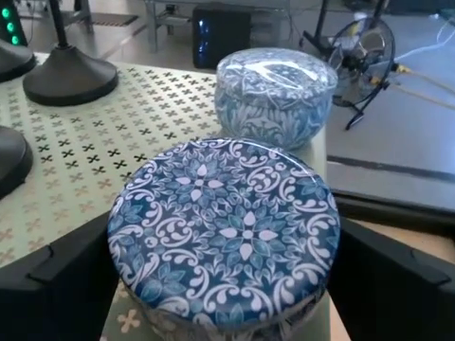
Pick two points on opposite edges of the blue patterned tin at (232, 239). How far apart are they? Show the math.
Actual size ≈ 5.8 cm
Edge pixels: (108, 239), (339, 239)
Apparent size = 339 - 108 = 231 px
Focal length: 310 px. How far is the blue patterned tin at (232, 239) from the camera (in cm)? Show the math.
Depth = focal length × actual size / apparent size = 310 × 5.8 / 231 = 7.8 cm
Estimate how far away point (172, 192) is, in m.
0.09
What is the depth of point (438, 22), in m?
3.59
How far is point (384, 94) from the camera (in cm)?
232.5
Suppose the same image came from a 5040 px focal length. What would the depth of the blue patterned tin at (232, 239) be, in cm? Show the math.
Depth = focal length × actual size / apparent size = 5040 × 5.8 / 231 = 126.5 cm
